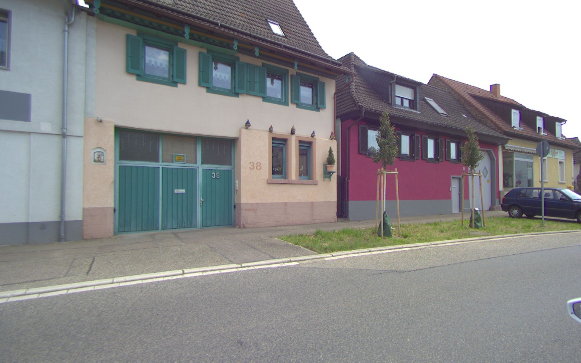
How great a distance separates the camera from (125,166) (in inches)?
337

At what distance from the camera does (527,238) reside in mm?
8152

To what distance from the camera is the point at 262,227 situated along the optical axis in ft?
32.1

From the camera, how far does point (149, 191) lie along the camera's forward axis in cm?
890

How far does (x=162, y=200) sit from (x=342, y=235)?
5480 mm

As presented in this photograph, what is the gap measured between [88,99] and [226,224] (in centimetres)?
518

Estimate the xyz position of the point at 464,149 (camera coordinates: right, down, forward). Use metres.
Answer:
(6.30, -1.22, 10.97)

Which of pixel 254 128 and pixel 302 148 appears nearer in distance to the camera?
pixel 254 128

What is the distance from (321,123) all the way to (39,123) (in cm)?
882

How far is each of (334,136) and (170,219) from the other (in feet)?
24.2

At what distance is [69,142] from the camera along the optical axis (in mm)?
7509

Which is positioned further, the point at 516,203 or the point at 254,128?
the point at 516,203

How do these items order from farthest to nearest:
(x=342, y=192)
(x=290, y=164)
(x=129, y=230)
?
1. (x=342, y=192)
2. (x=290, y=164)
3. (x=129, y=230)

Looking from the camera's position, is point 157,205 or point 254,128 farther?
point 254,128

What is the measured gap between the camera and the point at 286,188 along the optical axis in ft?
35.8

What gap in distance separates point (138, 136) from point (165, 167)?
3.68ft

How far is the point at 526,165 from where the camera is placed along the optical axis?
2210 centimetres

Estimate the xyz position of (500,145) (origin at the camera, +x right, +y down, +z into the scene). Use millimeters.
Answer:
(13717, -2458, 19693)

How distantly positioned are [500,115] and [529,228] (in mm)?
14629

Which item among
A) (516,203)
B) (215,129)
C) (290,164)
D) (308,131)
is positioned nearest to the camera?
(215,129)

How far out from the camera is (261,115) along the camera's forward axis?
1062cm

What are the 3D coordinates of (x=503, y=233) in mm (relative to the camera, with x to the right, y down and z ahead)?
(6328, 1453, 8933)

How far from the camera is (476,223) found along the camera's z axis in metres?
10.4
